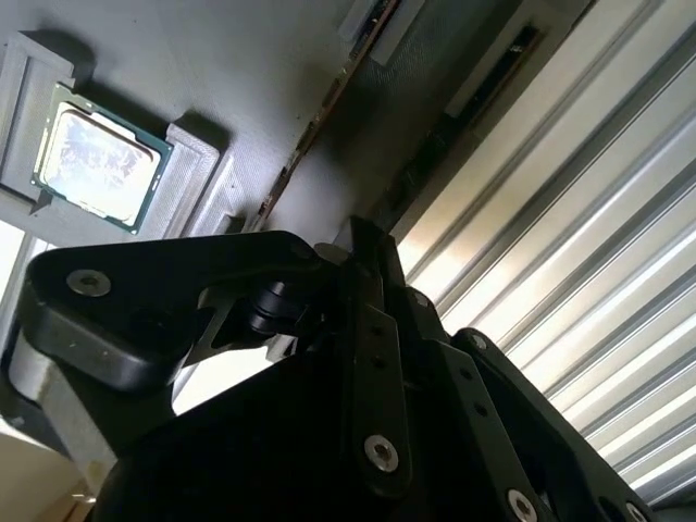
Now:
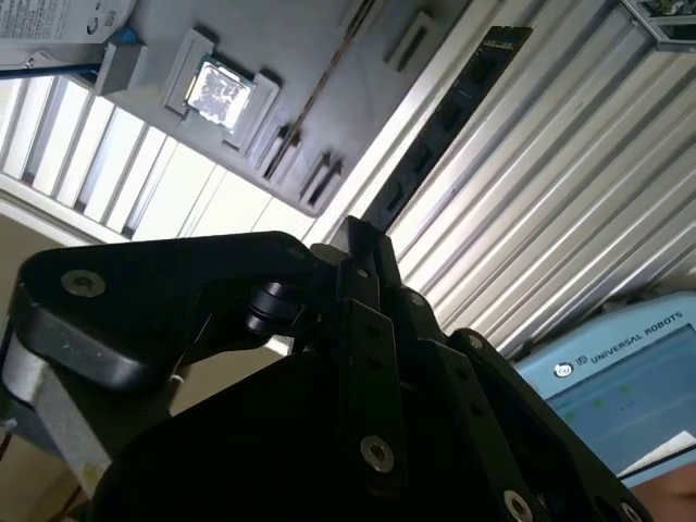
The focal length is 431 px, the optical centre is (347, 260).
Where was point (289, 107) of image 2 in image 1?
[245, 182]
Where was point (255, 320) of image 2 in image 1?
on the gripper
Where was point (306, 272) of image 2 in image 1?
on the gripper
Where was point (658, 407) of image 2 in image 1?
out of view
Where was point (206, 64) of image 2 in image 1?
[62, 107]
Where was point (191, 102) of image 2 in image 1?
[46, 180]
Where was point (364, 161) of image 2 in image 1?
hidden
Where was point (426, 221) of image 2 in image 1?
hidden
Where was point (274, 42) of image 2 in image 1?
[206, 60]
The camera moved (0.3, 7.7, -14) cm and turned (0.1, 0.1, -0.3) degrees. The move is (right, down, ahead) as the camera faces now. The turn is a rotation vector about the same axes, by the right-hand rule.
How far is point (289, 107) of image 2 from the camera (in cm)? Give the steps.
Same point in image 1: (245, 182)
Lens distortion: small
Corrected for the turn = (245, 182) rotated by (-0.1, -0.1, 0.3) degrees = (245, 182)
Disparity in y = 182 - 107 = 75 px
Pixels from centre = 182 - 260 = -78 px
Depth = (focal length · move down - pixels from centre · move ahead) / disparity = (431 · 7.7 - (-78) · (-14)) / 75 = (3318.7 - 1092) / 75 = 2226.7 / 75 = 29.7 cm
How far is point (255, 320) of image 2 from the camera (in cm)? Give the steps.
Same point in image 1: it moves with the camera, so can't triangulate
Depth ≈ 10.5 cm
